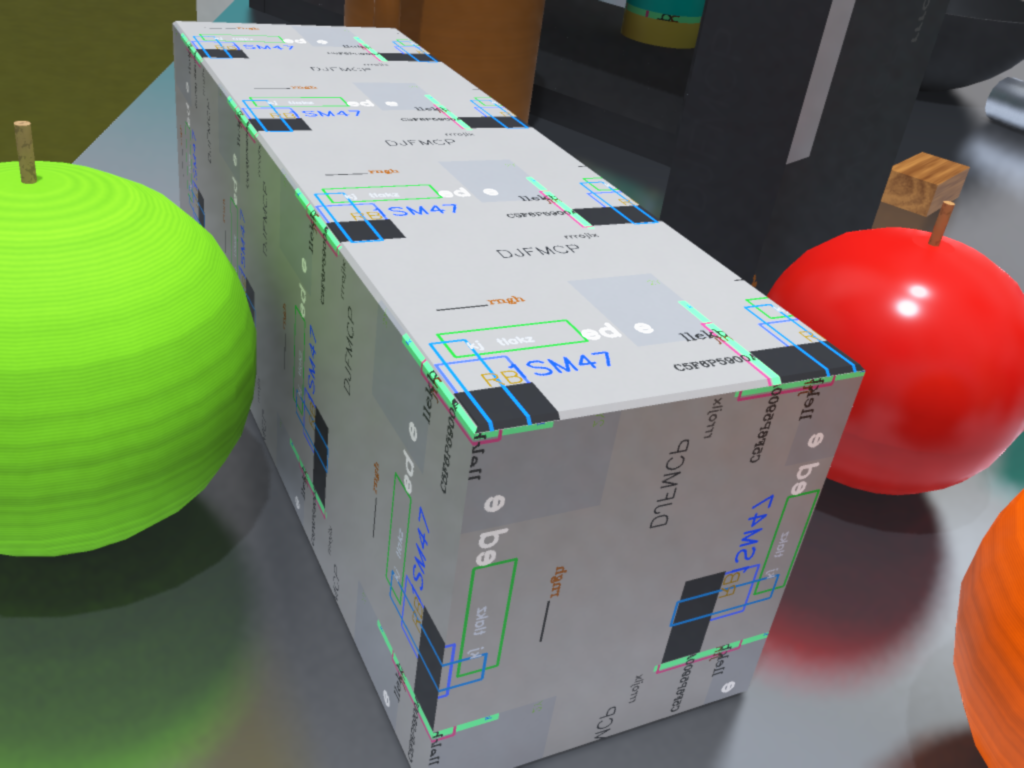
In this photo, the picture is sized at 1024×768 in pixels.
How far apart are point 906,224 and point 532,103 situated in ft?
0.612

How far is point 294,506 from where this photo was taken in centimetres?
21.3

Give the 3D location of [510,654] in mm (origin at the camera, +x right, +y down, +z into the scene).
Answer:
(0, 40, 148)

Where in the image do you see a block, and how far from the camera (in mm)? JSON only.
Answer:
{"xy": [924, 183], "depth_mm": 437}

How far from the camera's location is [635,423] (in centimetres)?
13.3

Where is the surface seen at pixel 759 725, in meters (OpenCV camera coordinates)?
(0.045, 0.062, 0.180)

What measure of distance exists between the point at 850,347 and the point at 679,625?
8.5cm

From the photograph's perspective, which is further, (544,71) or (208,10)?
(208,10)

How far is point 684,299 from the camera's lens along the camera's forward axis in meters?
0.161

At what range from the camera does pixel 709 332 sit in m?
0.152

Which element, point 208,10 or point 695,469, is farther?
point 208,10

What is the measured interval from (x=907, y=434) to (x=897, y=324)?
0.024 metres

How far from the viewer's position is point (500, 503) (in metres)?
0.130

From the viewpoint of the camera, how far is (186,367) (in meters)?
0.169

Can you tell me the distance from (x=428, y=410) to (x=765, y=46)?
18.7cm

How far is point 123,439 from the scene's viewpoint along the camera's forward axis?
163 mm

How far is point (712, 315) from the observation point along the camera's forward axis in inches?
6.20

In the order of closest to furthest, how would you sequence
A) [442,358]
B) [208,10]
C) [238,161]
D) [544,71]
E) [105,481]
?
[442,358] < [105,481] < [238,161] < [544,71] < [208,10]
